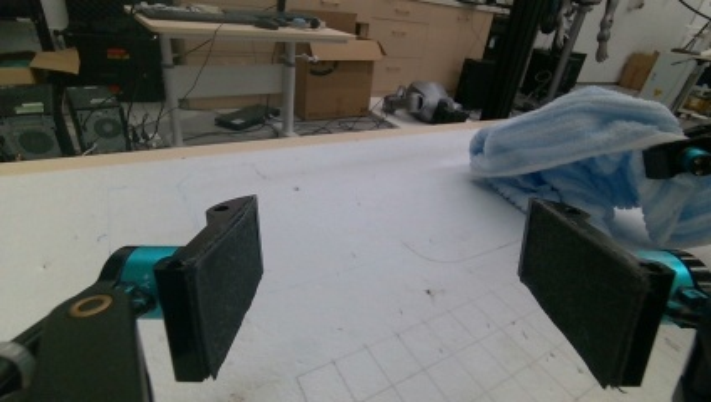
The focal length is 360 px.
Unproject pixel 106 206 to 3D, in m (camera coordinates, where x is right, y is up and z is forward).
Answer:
(-0.185, -0.005, 0.269)

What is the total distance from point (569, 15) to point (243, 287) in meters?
3.96

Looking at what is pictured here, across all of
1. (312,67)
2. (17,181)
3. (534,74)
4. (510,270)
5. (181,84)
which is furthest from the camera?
(534,74)

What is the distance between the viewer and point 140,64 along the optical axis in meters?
2.09

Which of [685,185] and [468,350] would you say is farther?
[685,185]

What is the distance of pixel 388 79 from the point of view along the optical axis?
9.284ft

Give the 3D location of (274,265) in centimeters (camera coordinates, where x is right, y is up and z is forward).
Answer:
(-5.2, -4.3, 23.5)

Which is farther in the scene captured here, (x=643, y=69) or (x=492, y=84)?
(x=643, y=69)

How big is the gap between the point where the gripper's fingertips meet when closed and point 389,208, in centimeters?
20.5

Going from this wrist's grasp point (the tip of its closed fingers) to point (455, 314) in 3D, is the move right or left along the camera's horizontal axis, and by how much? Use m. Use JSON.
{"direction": "right", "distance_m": 0.049}

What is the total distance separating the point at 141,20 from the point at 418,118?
5.894ft

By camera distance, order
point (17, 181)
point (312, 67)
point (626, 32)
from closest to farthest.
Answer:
point (17, 181) → point (312, 67) → point (626, 32)

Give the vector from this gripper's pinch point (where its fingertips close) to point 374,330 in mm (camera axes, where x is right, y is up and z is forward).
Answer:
(0, -65, 86)

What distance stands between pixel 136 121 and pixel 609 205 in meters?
2.16

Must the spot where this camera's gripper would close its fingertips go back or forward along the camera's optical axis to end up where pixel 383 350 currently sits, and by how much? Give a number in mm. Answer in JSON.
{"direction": "forward", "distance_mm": 75}

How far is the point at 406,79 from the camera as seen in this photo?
2913 millimetres

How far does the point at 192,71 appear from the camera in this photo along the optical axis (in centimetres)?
164.1

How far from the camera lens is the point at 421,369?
7.12 inches

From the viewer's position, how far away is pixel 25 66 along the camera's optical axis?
186.5 cm

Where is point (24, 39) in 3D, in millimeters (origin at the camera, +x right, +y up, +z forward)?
(-1935, 941, 2118)

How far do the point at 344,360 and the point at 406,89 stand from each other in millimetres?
2713

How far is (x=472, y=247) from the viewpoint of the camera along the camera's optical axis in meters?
0.28

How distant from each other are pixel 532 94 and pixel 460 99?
916 millimetres

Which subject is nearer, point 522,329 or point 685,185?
point 522,329

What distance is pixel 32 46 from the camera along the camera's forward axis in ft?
7.00

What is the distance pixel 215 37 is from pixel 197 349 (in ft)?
4.84

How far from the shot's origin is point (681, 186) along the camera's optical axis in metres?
0.26
